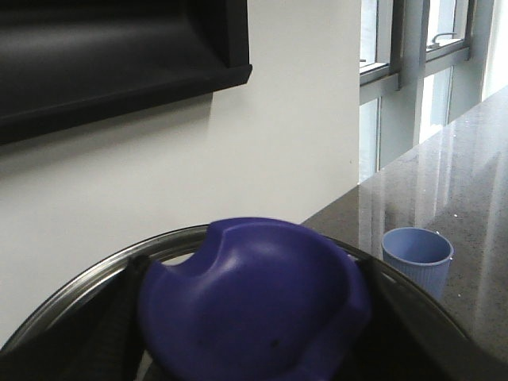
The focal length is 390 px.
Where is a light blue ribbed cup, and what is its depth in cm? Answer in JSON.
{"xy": [421, 253], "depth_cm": 52.7}
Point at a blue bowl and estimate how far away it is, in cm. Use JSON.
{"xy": [268, 303], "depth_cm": 9.5}
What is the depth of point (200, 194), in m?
0.561
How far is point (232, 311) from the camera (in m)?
0.092
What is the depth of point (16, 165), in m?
0.380
